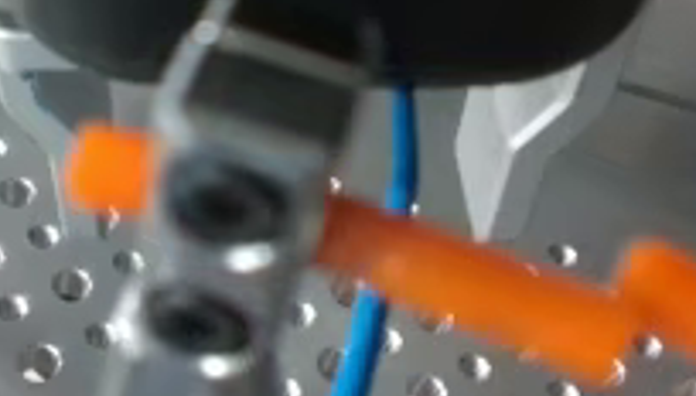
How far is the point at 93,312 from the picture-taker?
21.7 centimetres

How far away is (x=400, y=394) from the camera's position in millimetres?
227

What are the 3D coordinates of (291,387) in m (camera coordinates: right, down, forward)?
(-0.012, 0.040, 0.220)

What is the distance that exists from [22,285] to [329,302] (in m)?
0.068

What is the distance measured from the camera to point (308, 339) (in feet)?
0.750

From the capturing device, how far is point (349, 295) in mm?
242

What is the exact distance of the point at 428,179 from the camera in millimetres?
270

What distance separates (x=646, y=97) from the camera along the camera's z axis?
31.2 centimetres

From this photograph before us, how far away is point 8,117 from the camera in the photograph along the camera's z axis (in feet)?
0.797

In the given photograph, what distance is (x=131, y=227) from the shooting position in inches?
9.17

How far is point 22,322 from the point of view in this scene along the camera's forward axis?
21.1 cm

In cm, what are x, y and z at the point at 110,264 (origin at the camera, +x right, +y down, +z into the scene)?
(-5.2, 1.5, 22.6)

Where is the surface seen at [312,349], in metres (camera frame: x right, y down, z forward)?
(-0.008, 0.033, 0.227)
